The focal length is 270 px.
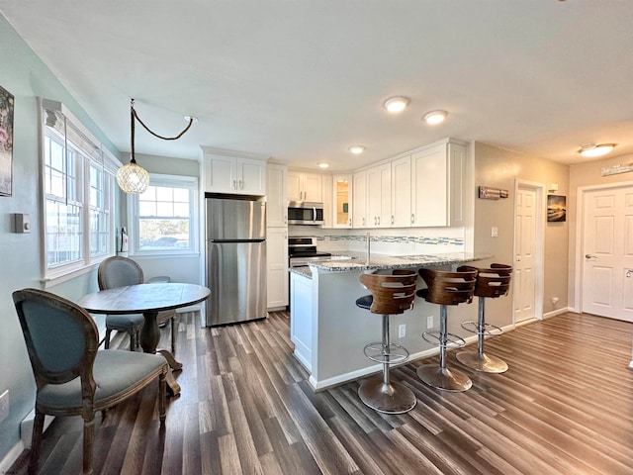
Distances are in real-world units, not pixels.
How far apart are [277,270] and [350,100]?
281cm

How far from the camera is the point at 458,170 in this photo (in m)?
3.22

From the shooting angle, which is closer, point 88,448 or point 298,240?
point 88,448

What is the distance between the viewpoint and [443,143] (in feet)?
10.4

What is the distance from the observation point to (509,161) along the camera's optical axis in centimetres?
354

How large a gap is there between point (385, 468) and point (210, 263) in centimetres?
294

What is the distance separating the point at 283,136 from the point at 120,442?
2.90 meters

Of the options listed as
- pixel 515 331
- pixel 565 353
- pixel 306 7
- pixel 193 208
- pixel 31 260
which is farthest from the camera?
pixel 193 208

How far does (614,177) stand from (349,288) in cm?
440

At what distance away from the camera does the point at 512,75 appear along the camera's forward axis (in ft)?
6.07

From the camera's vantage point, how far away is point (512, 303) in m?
3.58

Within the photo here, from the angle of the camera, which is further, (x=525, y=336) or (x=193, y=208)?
(x=193, y=208)

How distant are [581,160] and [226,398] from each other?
18.1ft

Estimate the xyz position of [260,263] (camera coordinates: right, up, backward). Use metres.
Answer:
(-0.81, -0.38, -3.96)

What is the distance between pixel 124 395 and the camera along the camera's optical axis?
1494mm

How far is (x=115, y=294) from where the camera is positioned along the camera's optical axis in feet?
7.27

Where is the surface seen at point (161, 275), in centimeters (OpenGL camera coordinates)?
(-231, -57, -406)

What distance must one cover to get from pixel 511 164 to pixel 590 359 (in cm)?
233

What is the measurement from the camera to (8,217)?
1466 millimetres

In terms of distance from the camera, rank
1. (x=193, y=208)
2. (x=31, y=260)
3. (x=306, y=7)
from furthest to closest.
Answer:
(x=193, y=208) → (x=31, y=260) → (x=306, y=7)

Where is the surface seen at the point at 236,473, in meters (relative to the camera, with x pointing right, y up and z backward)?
(-0.42, -1.25, -1.44)

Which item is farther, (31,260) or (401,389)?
(401,389)

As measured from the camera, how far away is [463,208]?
3281 millimetres
